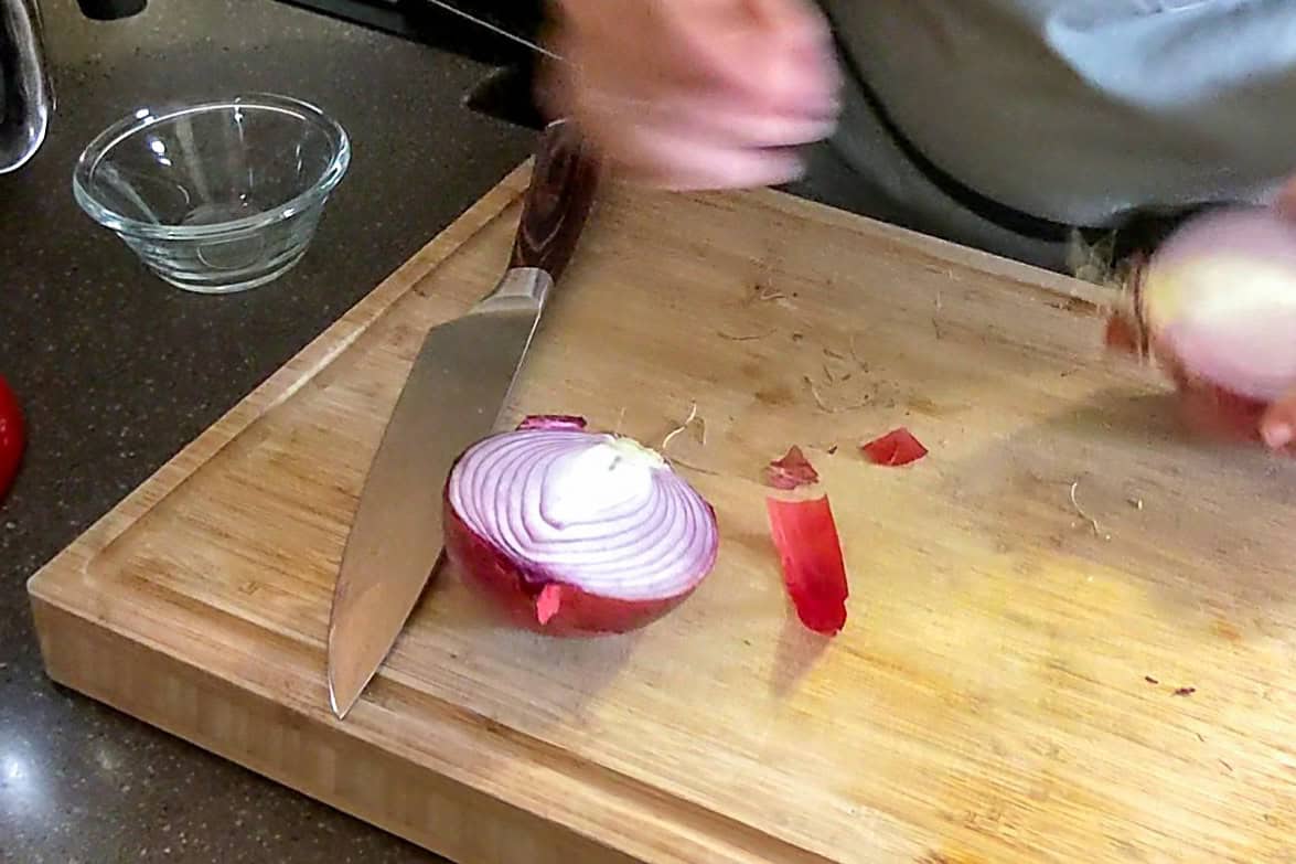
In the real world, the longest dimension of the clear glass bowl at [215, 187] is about 11.5 cm.
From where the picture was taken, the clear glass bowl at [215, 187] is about 105.2 cm away.
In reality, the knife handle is 2.7 cm wide.
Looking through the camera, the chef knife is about 89.2 cm away.
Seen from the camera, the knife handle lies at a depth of 98.3 cm.
